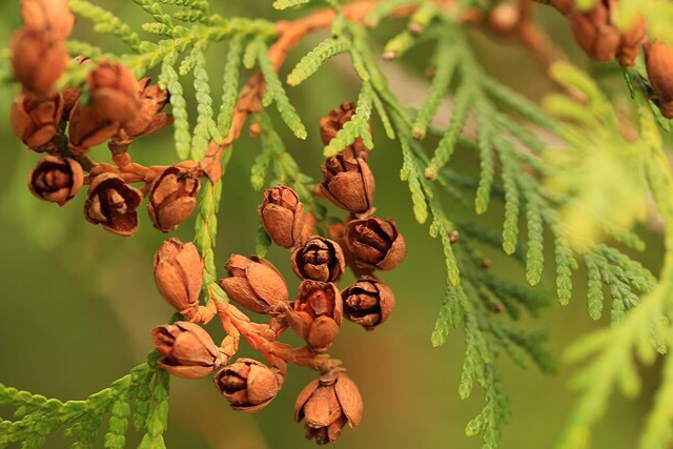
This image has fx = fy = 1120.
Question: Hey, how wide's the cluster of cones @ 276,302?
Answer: ~1.3 inches.

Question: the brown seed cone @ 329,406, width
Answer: ~0.4 inches.

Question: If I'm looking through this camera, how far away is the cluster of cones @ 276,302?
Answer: ~6.1 inches.

